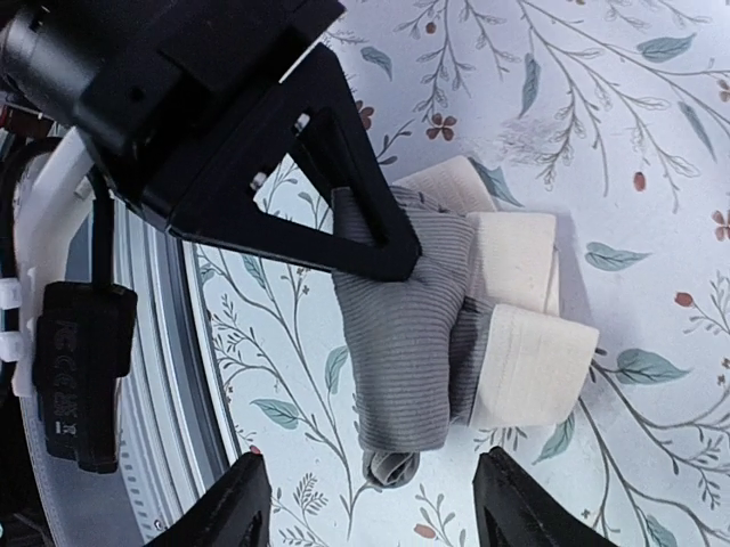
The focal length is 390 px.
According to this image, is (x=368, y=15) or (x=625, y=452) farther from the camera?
(x=368, y=15)

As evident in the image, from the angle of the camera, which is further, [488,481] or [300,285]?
[300,285]

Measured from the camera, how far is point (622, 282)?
0.415 feet

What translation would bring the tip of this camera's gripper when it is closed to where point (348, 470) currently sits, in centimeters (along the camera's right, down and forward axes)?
(-1.0, 4.4, 7.8)

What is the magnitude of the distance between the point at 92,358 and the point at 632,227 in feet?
0.594

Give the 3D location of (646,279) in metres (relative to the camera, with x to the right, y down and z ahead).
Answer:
(0.106, 0.003, 0.122)

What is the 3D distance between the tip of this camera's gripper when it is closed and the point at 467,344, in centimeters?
5.6

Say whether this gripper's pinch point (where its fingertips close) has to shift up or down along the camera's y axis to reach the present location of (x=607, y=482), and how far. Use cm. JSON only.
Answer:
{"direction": "down", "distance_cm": 3.2}

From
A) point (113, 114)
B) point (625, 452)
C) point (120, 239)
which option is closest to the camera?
point (113, 114)

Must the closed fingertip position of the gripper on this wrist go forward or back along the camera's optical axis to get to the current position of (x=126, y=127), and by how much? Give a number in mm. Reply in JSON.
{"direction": "back", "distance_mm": 39}

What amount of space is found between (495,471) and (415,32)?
201 millimetres

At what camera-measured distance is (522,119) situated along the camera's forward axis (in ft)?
0.493

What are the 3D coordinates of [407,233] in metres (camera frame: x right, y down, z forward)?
(0.014, -0.013, 0.132)

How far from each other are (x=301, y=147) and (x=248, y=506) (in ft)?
0.384

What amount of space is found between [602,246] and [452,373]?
0.250 ft

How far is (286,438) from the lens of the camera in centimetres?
18.9

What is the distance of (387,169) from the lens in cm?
17.8

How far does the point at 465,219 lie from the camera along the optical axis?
0.142m

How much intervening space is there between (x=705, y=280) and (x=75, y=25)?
203 mm

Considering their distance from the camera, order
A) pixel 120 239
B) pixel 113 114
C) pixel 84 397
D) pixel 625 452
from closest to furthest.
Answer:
pixel 113 114
pixel 84 397
pixel 625 452
pixel 120 239

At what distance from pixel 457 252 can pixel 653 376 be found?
0.092 metres

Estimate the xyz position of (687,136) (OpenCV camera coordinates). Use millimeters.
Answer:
(132, -55, 115)

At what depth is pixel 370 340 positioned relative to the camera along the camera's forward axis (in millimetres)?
124

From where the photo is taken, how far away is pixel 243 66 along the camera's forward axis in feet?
0.212

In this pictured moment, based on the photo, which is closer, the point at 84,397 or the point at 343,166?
the point at 84,397

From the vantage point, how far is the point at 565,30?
0.142 m

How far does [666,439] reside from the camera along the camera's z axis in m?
0.109
